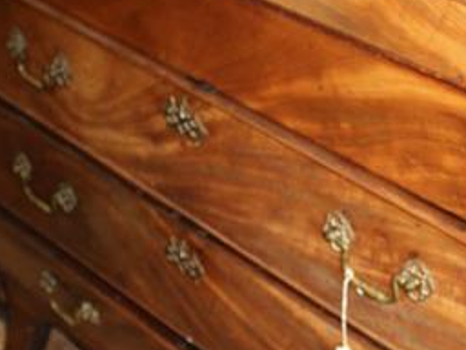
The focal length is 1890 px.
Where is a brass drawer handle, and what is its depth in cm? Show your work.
Location: (401, 281)
Edges: (323, 226), (425, 299)
Size in the image = √((425 - 323)² + (299 - 226)²) = 125 px
Actual size ≈ 13.9 cm
Distance = focal length · actual size / size in the image = 1890 · 13.9 / 125 = 210.2 cm
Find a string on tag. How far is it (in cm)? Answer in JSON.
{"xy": [344, 347], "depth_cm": 223.0}
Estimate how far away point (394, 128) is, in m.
2.04
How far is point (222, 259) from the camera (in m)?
2.39
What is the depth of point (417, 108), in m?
2.01
